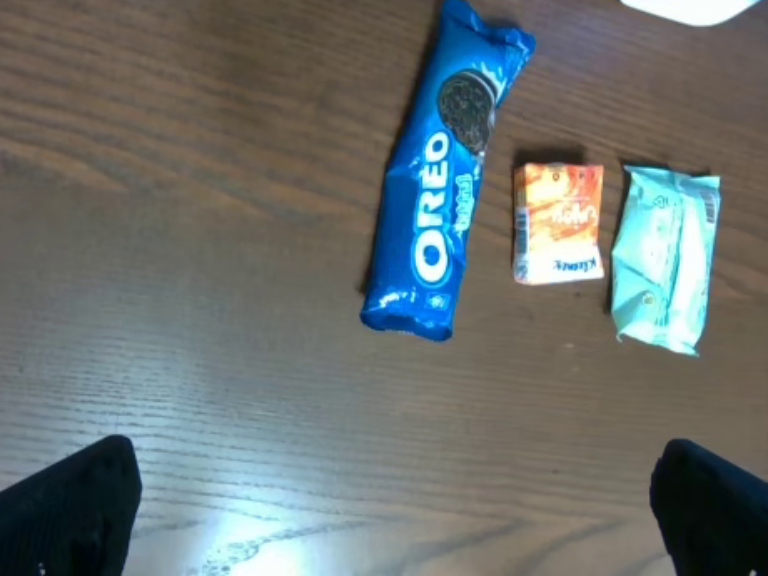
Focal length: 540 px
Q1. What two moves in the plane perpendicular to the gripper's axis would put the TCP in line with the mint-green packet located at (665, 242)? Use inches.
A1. 7.1in right; 2.6in down

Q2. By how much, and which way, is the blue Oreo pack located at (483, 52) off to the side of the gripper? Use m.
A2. 0.051m right

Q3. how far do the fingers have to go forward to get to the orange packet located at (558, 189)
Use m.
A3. 0.250m

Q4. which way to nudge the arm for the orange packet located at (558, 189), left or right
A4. right

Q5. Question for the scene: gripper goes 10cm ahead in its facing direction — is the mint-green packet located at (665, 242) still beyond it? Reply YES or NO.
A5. YES

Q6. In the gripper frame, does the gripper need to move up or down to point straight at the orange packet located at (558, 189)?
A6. down

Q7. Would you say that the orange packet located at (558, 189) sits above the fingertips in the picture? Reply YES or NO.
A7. YES

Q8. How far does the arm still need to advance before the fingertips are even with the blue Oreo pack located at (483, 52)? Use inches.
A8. 10.4in

